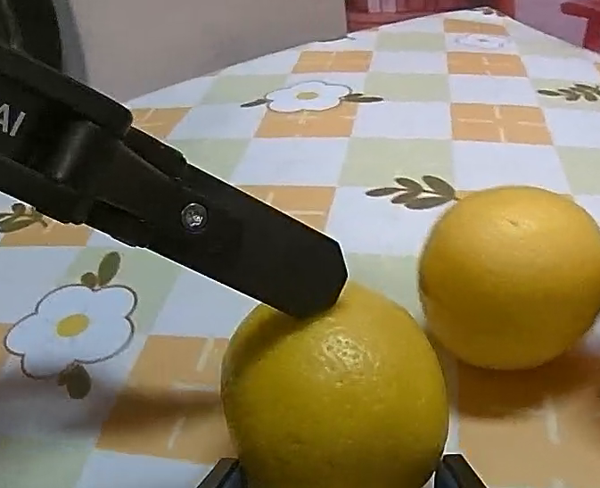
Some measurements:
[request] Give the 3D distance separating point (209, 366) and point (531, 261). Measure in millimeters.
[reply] 111 mm
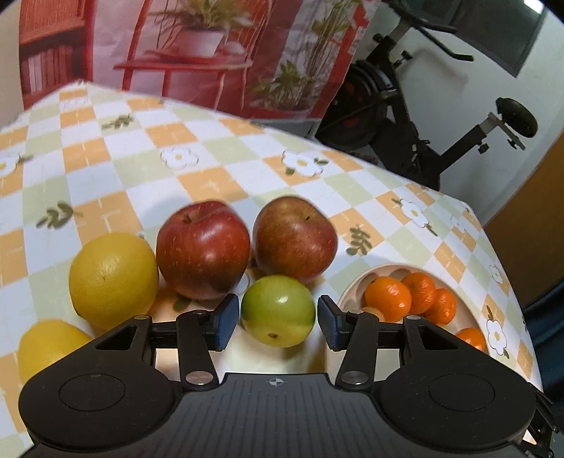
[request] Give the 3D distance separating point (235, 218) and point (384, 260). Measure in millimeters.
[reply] 177 mm
